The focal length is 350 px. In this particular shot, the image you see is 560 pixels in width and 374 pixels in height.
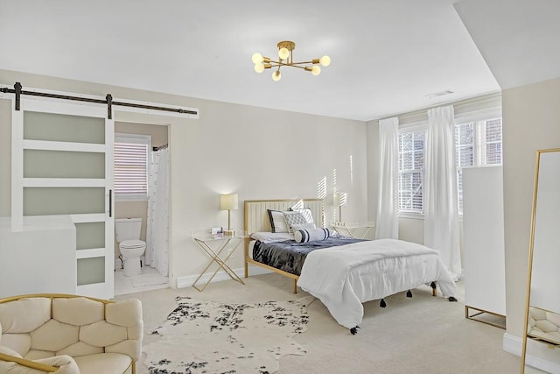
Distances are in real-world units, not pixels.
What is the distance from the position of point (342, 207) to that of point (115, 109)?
402 centimetres

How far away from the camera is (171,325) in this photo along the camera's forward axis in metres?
3.36

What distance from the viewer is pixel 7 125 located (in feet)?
12.0

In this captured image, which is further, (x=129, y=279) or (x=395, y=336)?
(x=129, y=279)

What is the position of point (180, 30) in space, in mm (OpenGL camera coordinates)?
(-797, 1256, -2838)

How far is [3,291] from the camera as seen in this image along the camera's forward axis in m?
2.02

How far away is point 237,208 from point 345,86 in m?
2.20

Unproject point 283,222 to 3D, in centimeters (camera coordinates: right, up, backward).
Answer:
(6, -53, -525)

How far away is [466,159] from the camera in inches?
203

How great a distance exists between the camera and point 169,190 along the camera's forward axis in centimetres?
472

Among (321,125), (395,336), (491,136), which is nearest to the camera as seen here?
(395,336)

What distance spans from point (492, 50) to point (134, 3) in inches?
101

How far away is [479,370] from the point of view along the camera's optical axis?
2.50 m

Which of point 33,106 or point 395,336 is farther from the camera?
point 33,106

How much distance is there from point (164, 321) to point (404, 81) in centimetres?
377

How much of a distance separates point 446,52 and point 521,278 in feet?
6.86

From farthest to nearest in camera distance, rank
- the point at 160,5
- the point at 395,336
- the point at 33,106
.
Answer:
the point at 33,106, the point at 395,336, the point at 160,5

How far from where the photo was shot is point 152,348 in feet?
9.46

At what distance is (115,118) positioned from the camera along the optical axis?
4328 mm

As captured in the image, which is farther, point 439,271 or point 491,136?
point 491,136

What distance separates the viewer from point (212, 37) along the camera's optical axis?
2975mm

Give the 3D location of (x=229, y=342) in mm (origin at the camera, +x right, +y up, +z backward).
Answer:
(-427, -1313, -3000)

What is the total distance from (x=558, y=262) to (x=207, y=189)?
3.88m
